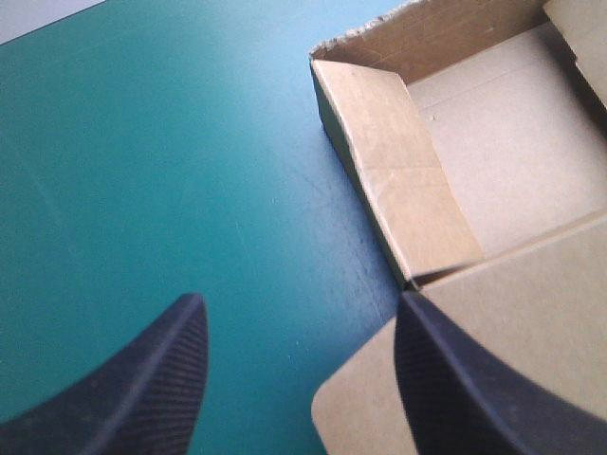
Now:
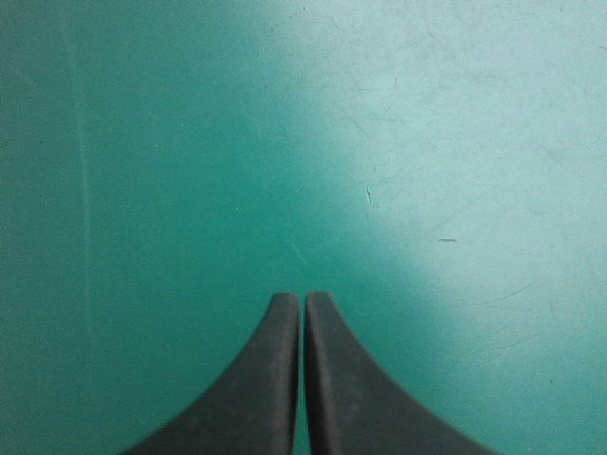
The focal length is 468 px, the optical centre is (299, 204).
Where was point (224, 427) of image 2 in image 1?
on the gripper
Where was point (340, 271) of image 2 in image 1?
out of view
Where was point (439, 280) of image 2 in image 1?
out of view
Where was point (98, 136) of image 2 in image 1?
out of view
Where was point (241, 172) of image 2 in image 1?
out of view
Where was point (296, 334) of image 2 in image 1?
on the gripper
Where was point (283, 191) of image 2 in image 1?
out of view
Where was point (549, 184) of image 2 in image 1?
out of view
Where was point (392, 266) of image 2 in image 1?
out of view
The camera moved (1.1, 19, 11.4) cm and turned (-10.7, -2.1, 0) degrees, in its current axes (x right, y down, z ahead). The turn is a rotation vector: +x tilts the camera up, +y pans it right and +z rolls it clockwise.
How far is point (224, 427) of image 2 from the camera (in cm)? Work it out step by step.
In image 1: it moves with the camera, so can't triangulate
Depth: about 6.3 cm
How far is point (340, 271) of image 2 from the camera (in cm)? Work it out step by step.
In image 1: out of view, so can't triangulate
Depth: about 27.1 cm
